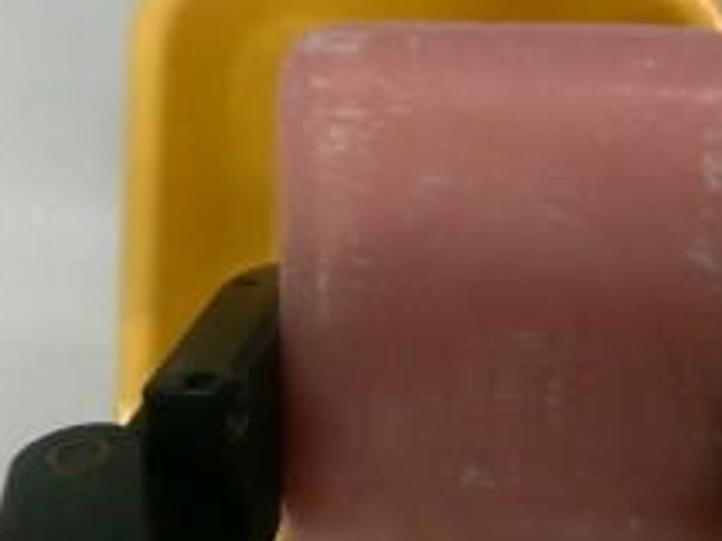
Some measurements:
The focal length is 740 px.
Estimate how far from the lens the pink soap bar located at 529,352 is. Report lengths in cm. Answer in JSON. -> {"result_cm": 6.5}
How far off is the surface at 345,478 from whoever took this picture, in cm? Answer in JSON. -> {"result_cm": 7.2}
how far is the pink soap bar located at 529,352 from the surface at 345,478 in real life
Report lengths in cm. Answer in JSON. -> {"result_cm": 2.2}
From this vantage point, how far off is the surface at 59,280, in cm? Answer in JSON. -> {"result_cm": 15.9}
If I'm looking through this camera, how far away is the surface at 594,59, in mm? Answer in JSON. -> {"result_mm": 65}
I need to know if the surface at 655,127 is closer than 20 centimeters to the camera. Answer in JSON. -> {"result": true}
